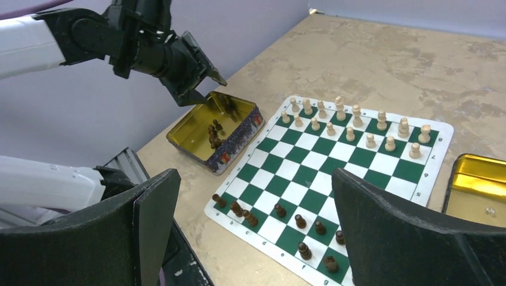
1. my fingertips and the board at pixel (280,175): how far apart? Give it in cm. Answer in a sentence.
The board lies roughly 34.4 cm from the fingertips.
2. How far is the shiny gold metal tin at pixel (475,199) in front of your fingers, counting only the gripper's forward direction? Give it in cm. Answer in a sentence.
In the pointing direction, the distance still to close between the jaws and the shiny gold metal tin at pixel (475,199) is 7.9 cm.
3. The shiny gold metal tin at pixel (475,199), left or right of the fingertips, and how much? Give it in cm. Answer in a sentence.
To be in line with the shiny gold metal tin at pixel (475,199), the fingertips should slide 29.6 cm to the right.
